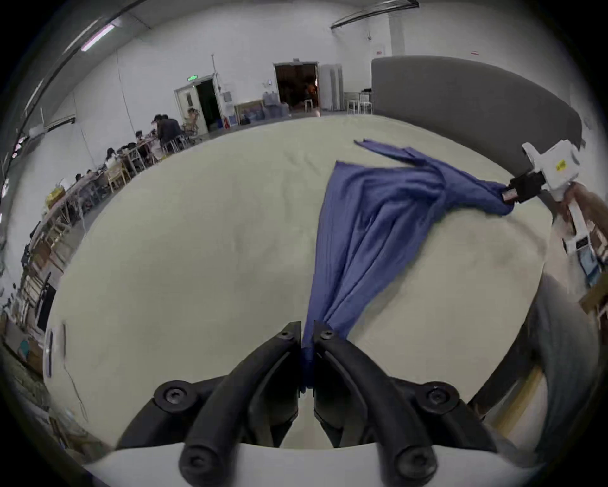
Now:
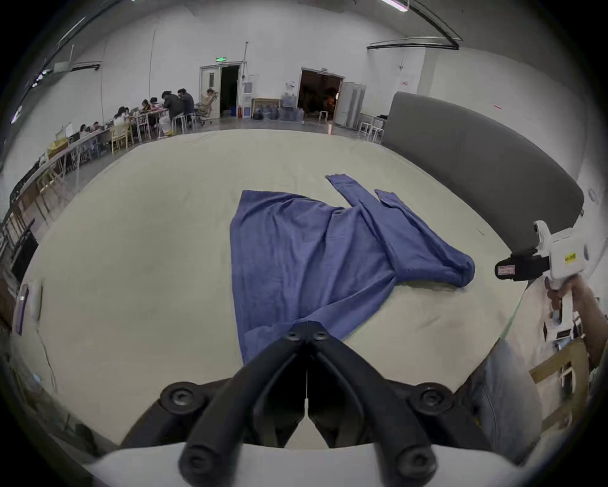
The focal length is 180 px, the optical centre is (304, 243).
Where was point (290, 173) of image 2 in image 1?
[292, 154]
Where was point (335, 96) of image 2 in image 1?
[315, 82]
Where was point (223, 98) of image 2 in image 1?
[206, 113]
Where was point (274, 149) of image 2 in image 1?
[270, 140]
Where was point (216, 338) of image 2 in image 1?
[251, 327]
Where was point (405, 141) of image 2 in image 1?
[396, 104]
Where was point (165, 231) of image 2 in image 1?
[178, 236]
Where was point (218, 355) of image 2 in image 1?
[257, 346]
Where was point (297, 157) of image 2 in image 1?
[294, 141]
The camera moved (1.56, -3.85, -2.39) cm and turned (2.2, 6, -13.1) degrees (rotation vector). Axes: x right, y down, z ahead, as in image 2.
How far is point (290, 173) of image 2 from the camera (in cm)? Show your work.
In image 1: (292, 154)
Lens distortion: too large to triangulate
Depth by eye ~ 54.4 cm
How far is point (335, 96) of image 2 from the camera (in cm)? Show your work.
In image 1: (315, 82)
Lens distortion: too large to triangulate
Depth by eye ~ 565.8 cm
